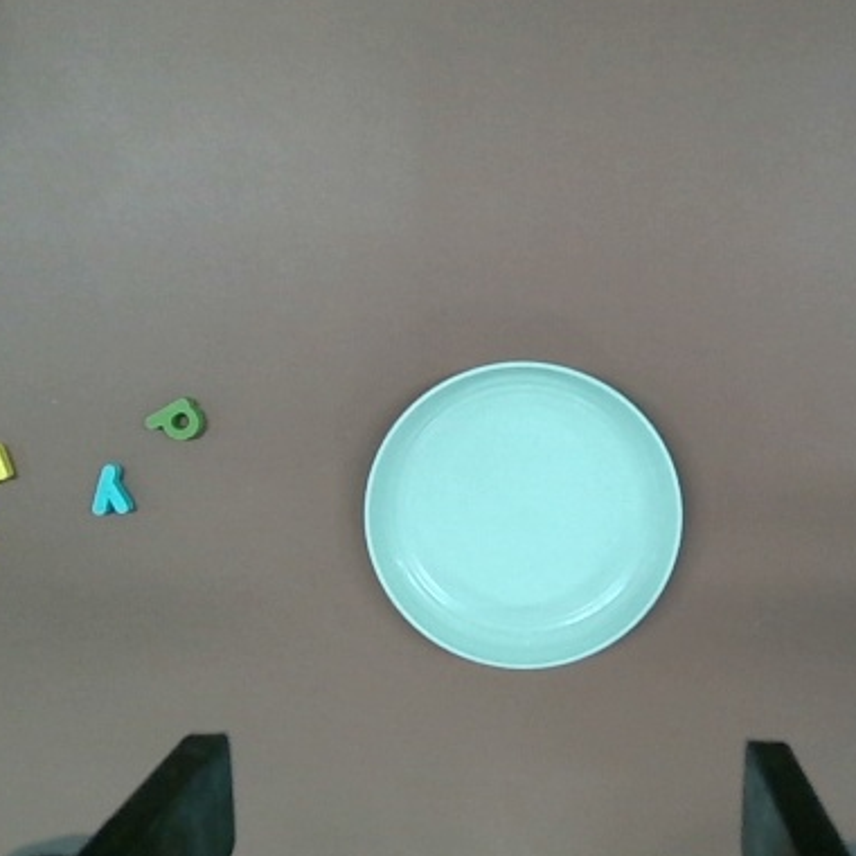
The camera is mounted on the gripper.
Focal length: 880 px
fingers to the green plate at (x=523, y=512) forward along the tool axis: 15.9 in
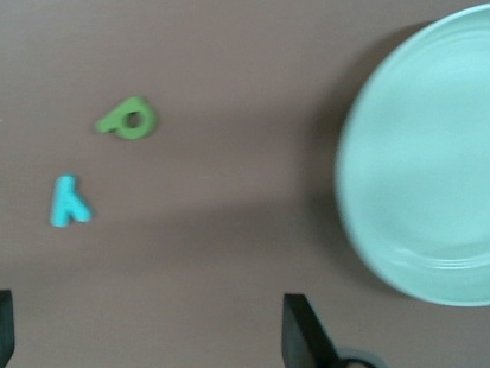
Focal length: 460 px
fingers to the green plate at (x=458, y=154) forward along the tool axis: 5.8 in
